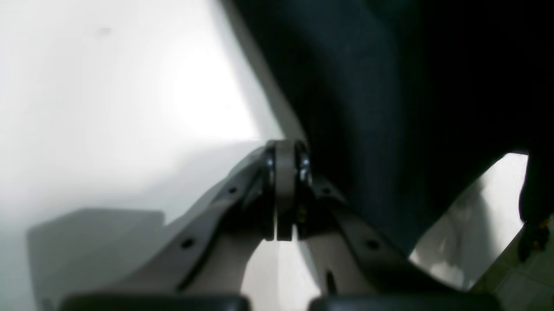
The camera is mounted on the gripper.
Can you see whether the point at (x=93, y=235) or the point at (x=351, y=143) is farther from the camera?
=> The point at (x=351, y=143)
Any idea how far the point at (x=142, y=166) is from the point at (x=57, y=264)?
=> 4.6 cm
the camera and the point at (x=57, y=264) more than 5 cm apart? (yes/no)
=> Yes
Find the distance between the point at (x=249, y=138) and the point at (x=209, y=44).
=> 4.3 cm
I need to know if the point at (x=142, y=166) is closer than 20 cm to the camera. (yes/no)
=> Yes
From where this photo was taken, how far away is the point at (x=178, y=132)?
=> 9.7 cm
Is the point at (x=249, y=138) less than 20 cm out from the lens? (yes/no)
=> Yes
